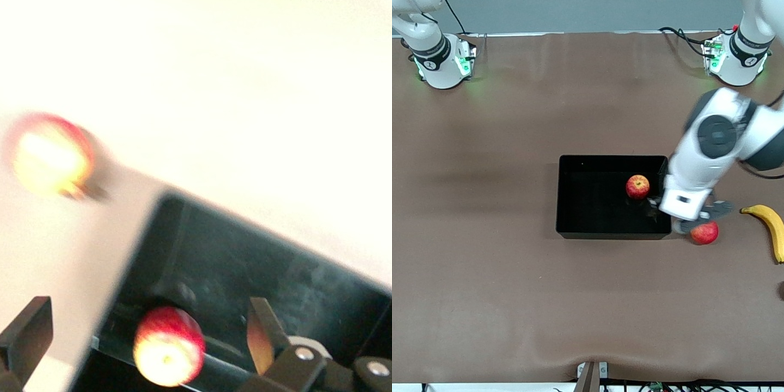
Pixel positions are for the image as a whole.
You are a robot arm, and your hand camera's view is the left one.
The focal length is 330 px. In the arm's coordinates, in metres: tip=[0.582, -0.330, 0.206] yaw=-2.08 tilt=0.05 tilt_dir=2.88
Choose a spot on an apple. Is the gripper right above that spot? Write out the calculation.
Apple: at (168, 344)
Going straight down, the gripper lands at: (159, 220)
Offset right in the picture ≈ 0.008 m
Offset up in the picture ≈ -0.110 m
Picture right, in the arm's axes = (cos(yaw), sin(yaw)) = (cos(-2.08), sin(-2.08)) = (-0.487, -0.873)
Picture up, in the arm's axes = (-sin(yaw), cos(yaw)) = (0.873, -0.487)
Move = offset right · picture right + offset up · picture up = 0.008 · (-0.487, -0.873) + (-0.110) · (0.873, -0.487) = (-0.100, 0.047) m
Target = tip + move = (0.582, -0.330) + (-0.100, 0.047) = (0.482, -0.283) m
Distance to move = √((-0.100)² + 0.047²) = 0.110 m
Lined up (within 0.02 m)? 0.110 ≥ 0.02, so no
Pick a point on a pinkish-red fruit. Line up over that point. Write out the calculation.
Pinkish-red fruit: at (51, 155)
Going straight down, the gripper lands at: (159, 220)
Offset right in the picture ≈ -0.094 m
Offset up in the picture ≈ 0.076 m
Picture right, in the arm's axes = (cos(yaw), sin(yaw)) = (cos(-2.08), sin(-2.08)) = (-0.487, -0.873)
Picture up, in the arm's axes = (-sin(yaw), cos(yaw)) = (0.873, -0.487)
Move = offset right · picture right + offset up · picture up = -0.094 · (-0.487, -0.873) + 0.076 · (0.873, -0.487) = (0.112, 0.045) m
Target = tip + move = (0.582, -0.330) + (0.112, 0.045) = (0.694, -0.285) m
Distance to move = √(0.112² + 0.045²) = 0.121 m
Lined up before moving (within 0.02 m)? 0.121 ≥ 0.02, so no
